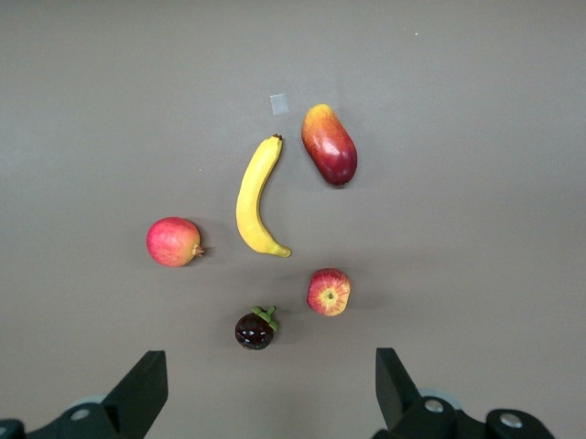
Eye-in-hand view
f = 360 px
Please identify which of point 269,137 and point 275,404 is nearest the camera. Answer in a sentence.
Between point 269,137 and point 275,404, the one more in the foreground is point 269,137.
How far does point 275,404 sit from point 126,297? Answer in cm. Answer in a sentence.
In the real scene, point 126,297 and point 275,404 are separated by 31.8 cm, point to point.
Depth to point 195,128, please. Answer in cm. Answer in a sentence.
The camera's distance to point 195,128 comes out to 55.9 cm.
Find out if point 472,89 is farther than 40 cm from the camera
yes
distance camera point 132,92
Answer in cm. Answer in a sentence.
From the lens, point 132,92 is about 55.6 cm away.
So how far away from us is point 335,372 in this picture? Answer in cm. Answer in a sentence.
The distance between the lens and point 335,372 is 60.4 cm.
